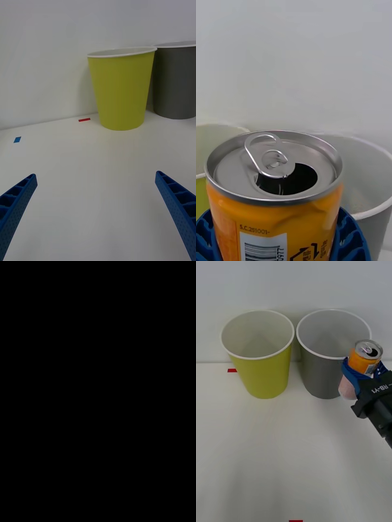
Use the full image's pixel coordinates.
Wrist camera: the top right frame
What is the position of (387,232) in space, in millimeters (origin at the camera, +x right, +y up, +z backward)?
(175, -192, -457)

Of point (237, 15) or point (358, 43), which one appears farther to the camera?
point (237, 15)

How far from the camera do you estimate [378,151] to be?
1.162 feet

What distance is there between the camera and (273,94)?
16.17 inches

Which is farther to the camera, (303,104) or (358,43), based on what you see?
(303,104)

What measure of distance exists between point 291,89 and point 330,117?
0.263 feet

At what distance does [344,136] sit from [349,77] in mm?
95

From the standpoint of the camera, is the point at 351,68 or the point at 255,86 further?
the point at 255,86

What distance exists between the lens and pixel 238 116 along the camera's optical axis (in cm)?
44.7

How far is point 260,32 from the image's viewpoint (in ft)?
1.240

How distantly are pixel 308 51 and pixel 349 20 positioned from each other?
2.86 inches

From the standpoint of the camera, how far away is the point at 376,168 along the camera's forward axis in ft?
1.162

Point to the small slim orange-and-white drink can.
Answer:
[275, 217]

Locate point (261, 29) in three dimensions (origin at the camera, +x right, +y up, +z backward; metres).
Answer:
(-0.052, 0.164, -0.375)

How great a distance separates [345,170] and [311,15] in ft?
0.813

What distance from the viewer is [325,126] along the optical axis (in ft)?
1.337

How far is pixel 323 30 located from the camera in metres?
0.351

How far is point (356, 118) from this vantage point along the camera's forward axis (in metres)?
0.386
